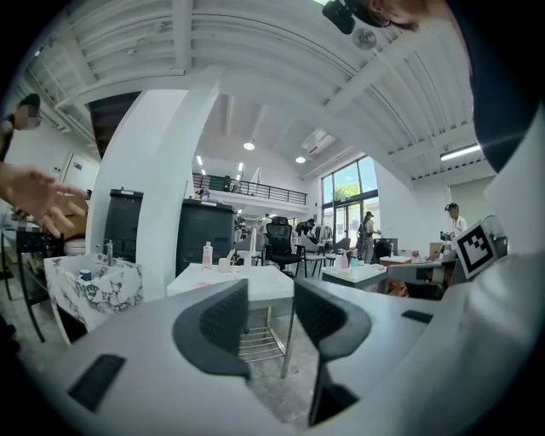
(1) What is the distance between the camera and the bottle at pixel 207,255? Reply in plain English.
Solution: The distance between the lens and the bottle at pixel 207,255 is 838 millimeters.
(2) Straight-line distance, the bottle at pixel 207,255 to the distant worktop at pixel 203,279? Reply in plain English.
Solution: Between the bottle at pixel 207,255 and the distant worktop at pixel 203,279, the distance is 209 millimeters.
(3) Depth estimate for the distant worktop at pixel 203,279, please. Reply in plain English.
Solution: Seen from the camera, the distant worktop at pixel 203,279 lies at a depth of 661 millimeters.
